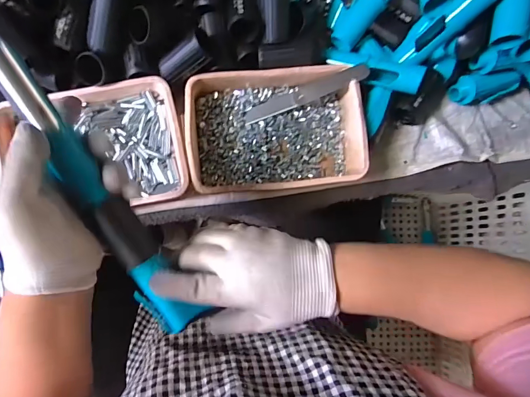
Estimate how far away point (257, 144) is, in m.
0.382
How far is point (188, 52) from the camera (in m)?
0.361
